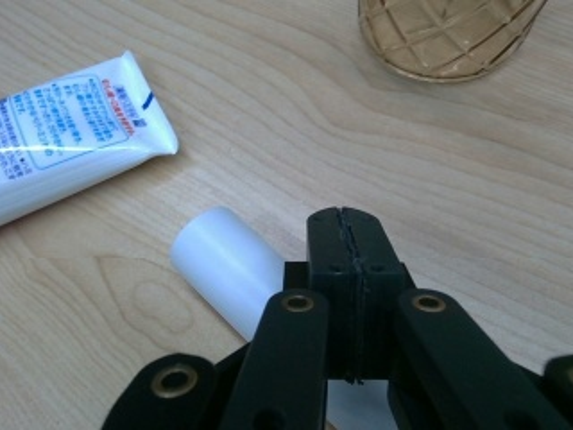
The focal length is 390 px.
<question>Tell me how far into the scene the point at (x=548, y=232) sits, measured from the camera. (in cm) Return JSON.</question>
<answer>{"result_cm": 12.5}</answer>
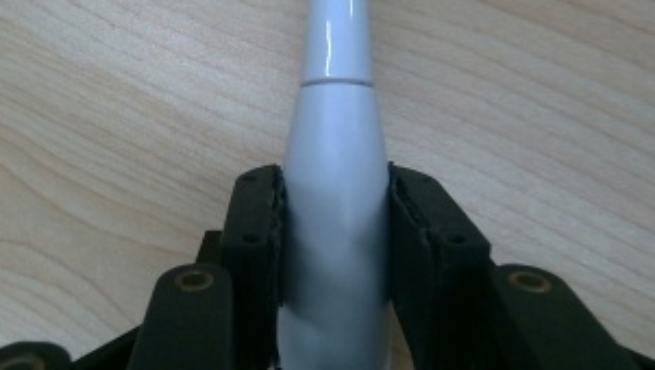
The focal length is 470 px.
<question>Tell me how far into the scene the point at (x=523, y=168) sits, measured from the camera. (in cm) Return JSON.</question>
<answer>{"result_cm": 12.1}</answer>
